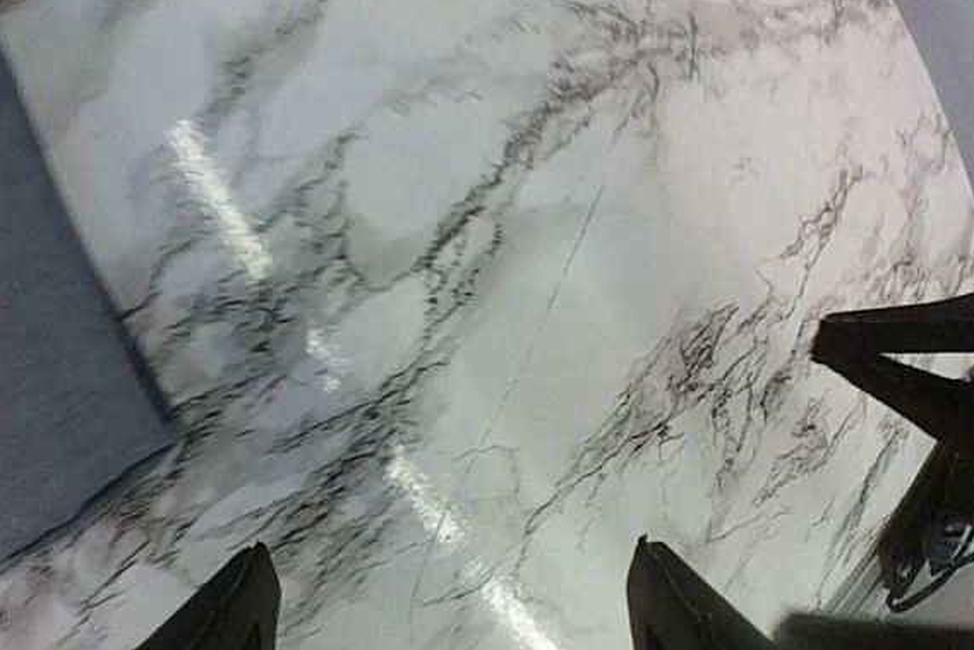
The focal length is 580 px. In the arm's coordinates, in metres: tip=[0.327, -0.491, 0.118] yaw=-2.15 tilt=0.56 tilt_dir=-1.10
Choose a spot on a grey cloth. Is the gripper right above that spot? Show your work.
Grey cloth: pixel (23, 403)
Where the gripper would land: (364, 448)
Error right in the image: about -0.111 m
Error up in the image: about 0.020 m
Image right, in the arm's axes = (cos(yaw), sin(yaw)) = (cos(-2.15), sin(-2.15)) = (-0.547, -0.837)
Image up, in the arm's axes = (-sin(yaw), cos(yaw)) = (0.837, -0.547)
Move = error right * image right + error up * image up = -0.111 * (-0.547, -0.837) + 0.020 * (0.837, -0.547) = (0.077, 0.082) m
New position = tip + move = (0.327, -0.491) + (0.077, 0.082) = (0.404, -0.409) m
Length of the move = sqrt(0.077^2 + 0.082^2) = 0.112 m
Lined up (within 0.02 m)? 0.112 >= 0.02, so no
